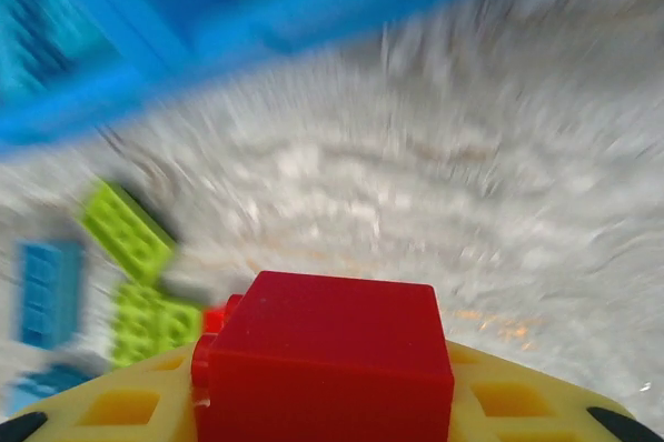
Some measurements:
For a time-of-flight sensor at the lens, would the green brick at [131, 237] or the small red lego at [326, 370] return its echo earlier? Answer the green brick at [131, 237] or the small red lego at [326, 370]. the small red lego
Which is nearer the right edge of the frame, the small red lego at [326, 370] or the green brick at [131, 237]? the small red lego
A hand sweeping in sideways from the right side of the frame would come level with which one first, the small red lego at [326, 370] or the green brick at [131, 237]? the small red lego
